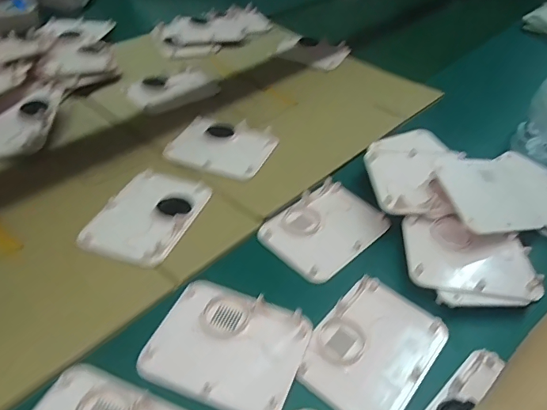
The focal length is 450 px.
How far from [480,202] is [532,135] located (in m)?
0.24

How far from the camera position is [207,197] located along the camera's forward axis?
1.706ft

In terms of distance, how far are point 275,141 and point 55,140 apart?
29.2cm

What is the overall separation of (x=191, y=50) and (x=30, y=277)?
1.596 feet

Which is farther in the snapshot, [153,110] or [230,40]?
[230,40]

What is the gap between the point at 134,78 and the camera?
2.357 feet

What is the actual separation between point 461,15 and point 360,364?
4.468 feet

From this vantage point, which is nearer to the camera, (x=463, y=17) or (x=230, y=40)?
(x=230, y=40)

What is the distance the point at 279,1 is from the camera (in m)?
1.32

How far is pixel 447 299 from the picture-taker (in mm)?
415

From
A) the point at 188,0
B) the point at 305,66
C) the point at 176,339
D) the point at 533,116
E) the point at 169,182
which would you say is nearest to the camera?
the point at 176,339

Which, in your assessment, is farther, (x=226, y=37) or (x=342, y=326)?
(x=226, y=37)

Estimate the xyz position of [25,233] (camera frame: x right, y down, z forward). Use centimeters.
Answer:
(-26.3, 3.1, 50.0)

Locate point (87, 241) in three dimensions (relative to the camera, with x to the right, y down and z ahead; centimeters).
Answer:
(-18.5, 3.6, 46.5)

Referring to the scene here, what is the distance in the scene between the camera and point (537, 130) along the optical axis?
0.63 metres

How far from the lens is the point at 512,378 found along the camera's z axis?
0.837 feet

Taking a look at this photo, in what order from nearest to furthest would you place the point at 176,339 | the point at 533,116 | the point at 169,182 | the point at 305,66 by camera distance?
the point at 176,339, the point at 169,182, the point at 533,116, the point at 305,66

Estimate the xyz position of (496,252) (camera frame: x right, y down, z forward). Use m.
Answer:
(0.233, 0.049, 0.457)

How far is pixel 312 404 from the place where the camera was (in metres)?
0.36

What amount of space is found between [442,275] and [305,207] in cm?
16.7

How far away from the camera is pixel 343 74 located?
0.77 m

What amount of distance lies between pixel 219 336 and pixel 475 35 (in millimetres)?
1437

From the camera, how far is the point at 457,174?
19.15 inches
